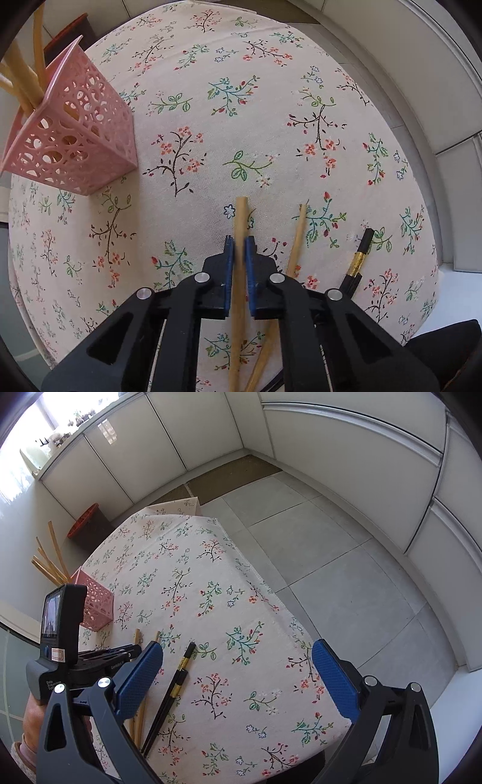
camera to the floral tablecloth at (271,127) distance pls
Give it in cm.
Somewhere near 14.1 centimeters.

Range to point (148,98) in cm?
About 14.8 centimeters from the camera.

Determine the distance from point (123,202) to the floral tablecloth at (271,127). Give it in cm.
My estimate is 13.6 centimeters.

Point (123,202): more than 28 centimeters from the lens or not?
no

